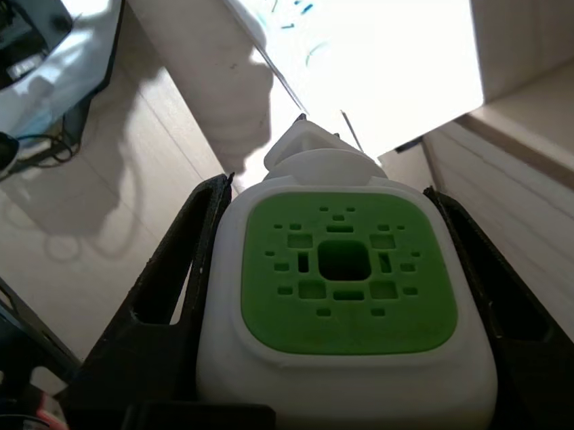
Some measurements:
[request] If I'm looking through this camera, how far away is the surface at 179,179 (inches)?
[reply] 47.6 inches
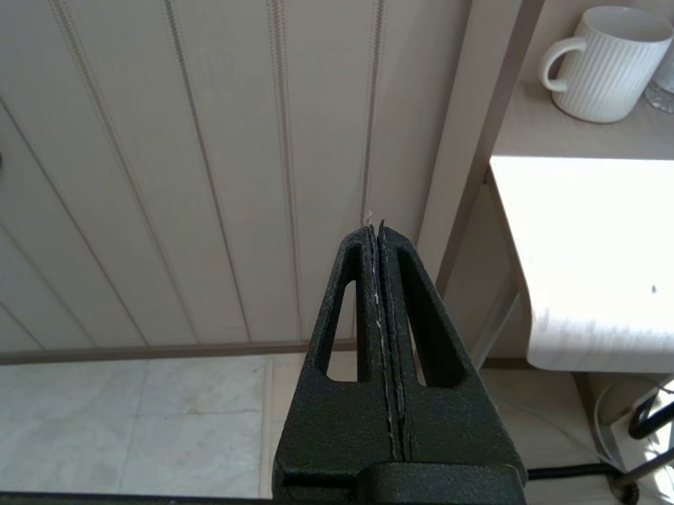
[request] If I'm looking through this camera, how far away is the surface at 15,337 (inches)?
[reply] 40.4 inches
